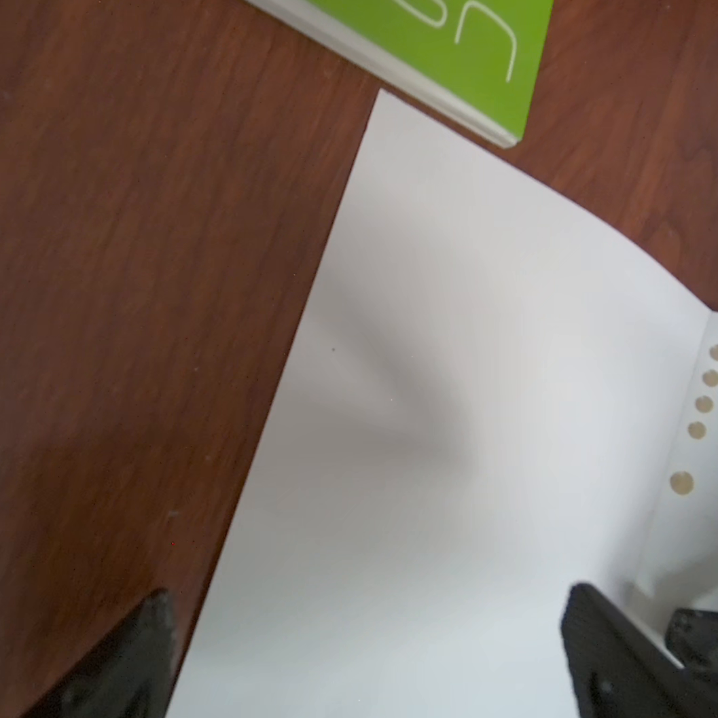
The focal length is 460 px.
I'd like the distance from the camera to the page at x=460, y=467. No need to be exact. Spell it out.

one hundred thirty-four millimetres

Where's the page at x=460, y=467 relative to the claw, left or right?

right

